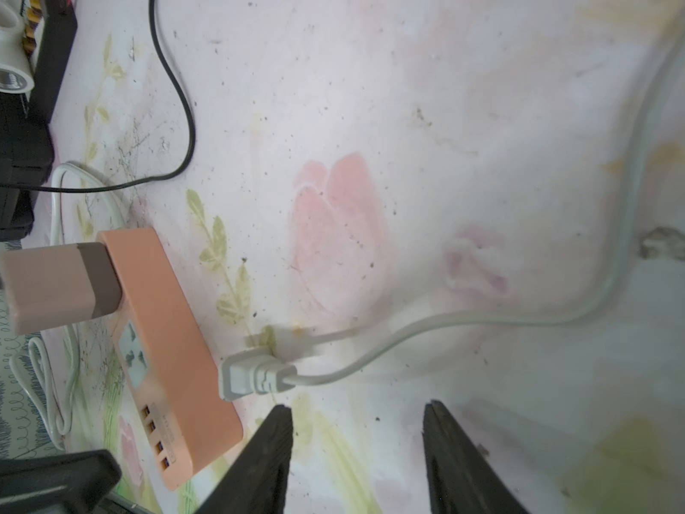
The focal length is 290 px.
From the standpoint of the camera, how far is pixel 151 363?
174 millimetres

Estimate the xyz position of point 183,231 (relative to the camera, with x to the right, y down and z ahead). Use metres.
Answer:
(-0.106, -0.016, 0.198)

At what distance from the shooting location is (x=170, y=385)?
17.1 cm

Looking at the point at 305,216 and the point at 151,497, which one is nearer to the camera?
the point at 305,216

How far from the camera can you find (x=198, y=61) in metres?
0.168

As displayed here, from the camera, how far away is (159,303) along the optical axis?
19.4 centimetres

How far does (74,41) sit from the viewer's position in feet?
0.905

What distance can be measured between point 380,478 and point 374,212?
0.105 m

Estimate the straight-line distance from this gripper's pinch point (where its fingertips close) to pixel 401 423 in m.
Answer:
0.030

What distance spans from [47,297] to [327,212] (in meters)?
0.163

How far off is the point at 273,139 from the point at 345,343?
0.095 metres

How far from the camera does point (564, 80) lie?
73 mm

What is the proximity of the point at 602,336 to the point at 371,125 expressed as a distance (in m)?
0.095

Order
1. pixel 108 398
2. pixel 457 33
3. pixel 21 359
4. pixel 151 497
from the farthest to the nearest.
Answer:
pixel 21 359 → pixel 108 398 → pixel 151 497 → pixel 457 33

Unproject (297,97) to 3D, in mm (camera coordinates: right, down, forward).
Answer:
(-20, -66, 128)

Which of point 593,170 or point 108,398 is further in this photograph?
point 108,398

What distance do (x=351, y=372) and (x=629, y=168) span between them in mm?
112

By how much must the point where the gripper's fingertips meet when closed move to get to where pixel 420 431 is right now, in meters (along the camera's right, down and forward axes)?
(0.025, 0.014, 0.015)

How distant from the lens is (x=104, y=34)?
237 millimetres

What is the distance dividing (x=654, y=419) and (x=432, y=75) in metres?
0.109

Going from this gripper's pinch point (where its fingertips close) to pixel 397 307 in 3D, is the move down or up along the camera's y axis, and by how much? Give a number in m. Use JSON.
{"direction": "up", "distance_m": 0.031}

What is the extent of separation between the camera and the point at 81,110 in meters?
0.284

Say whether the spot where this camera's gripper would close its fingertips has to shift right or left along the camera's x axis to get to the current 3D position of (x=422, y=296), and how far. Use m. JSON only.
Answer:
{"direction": "right", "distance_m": 0.024}

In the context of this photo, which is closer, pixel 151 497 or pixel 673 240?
pixel 673 240

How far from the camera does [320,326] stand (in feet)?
0.443

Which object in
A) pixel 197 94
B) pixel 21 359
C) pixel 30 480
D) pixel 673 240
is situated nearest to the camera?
pixel 673 240

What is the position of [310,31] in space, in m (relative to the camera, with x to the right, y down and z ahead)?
(-0.013, -0.088, 0.119)
